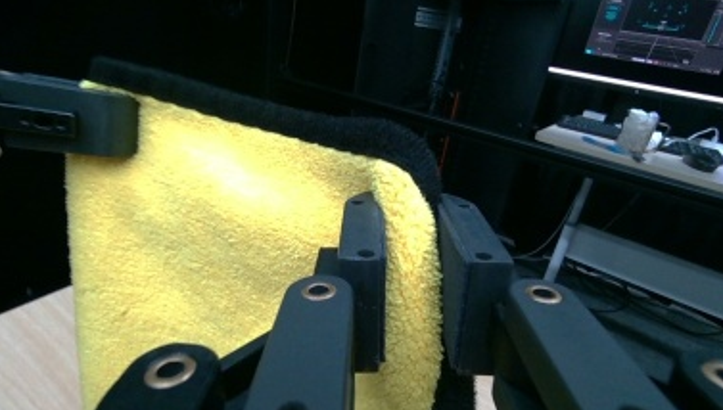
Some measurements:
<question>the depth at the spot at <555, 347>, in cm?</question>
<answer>Roughly 5.6 centimetres from the viewpoint.</answer>
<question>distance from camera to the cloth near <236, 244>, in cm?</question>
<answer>It's 14.1 centimetres away.</answer>
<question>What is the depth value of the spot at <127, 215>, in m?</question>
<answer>I'd say 0.159 metres.</answer>
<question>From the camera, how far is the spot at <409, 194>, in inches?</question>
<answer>It's roughly 4.0 inches from the lens.</answer>
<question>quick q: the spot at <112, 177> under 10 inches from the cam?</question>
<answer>Yes</answer>
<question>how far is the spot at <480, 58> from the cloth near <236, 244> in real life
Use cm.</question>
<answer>The distance is about 170.8 centimetres.</answer>
